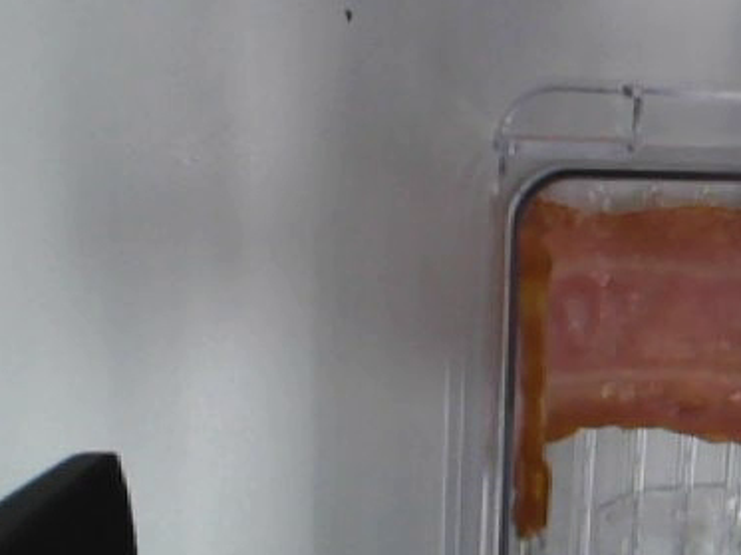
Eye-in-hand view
<question>How far forward, along the gripper's axis, is the flat-lying bacon at (692, 321) from the tips of the jaws in cm? Format: JSON</question>
<answer>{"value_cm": 7.9}</answer>
<question>Estimate how far the flat-lying bacon at (692, 321) sits to the left or right of the gripper tips. [cm] Format: JSON Positive means right.</question>
<answer>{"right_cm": 4.0}</answer>
